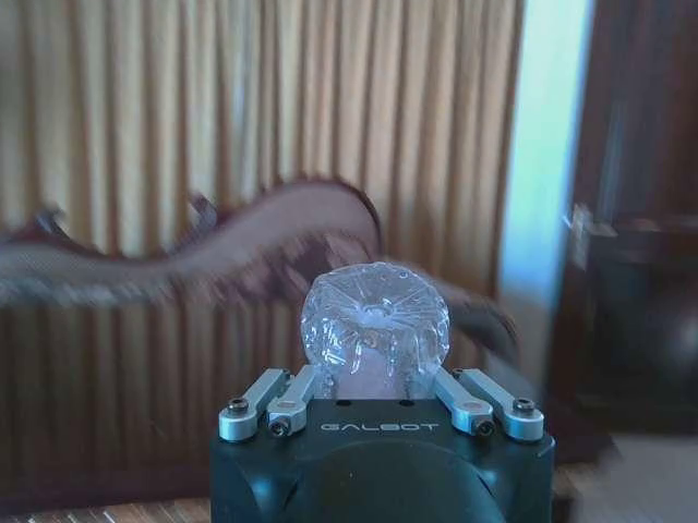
[INFO] est. distance the spot at x=106, y=159 to the spot at x=99, y=236 (feet): 1.3
[INFO] the spot at x=229, y=136 vs the spot at x=598, y=38 depth delta (feet): 2.0
[INFO] the spot at x=106, y=159 depth from viewpoint (feet): 6.9
[INFO] viewer distance to the spot at x=99, y=236 (feet): 7.0
